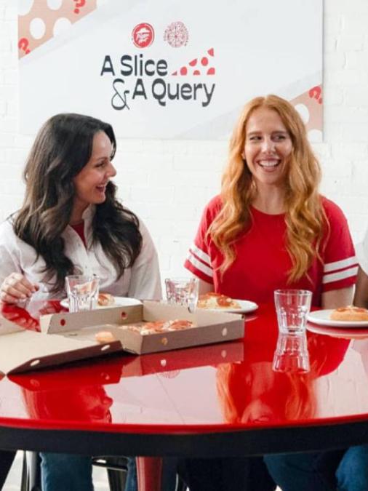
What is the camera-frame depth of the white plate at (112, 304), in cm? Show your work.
Edge pixels: (61, 304), (140, 300)
True size parallel to the image plane ≈ 20.0 cm
Size in the image = √((140 − 61)² + (304 − 300)²) = 79 px
Focal length ≈ 1180 px
Distance = focal length × true size / size in the image = 1180 × 20.0 / 79 = 298.7 cm
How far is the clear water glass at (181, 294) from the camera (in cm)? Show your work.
Edge pixels: (165, 294), (198, 294)
True size parallel to the image plane ≈ 7.6 cm
Size in the image = 198 − 165 = 33 px
Distance = focal length × true size / size in the image = 1180 × 7.6 / 33 = 271.8 cm
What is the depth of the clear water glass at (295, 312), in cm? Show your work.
Edge pixels: (292, 289), (292, 334)
True size parallel to the image plane ≈ 9.5 cm
Size in the image = 334 − 289 = 45 px
Distance = focal length × true size / size in the image = 1180 × 9.5 / 45 = 249.1 cm
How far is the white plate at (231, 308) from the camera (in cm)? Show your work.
Edge pixels: (198, 301), (257, 309)
True size parallel to the image plane ≈ 14.7 cm
Size in the image = √((257 − 198)² + (309 − 301)²) = 60 px
Distance = focal length × true size / size in the image = 1180 × 14.7 / 60 = 289.1 cm
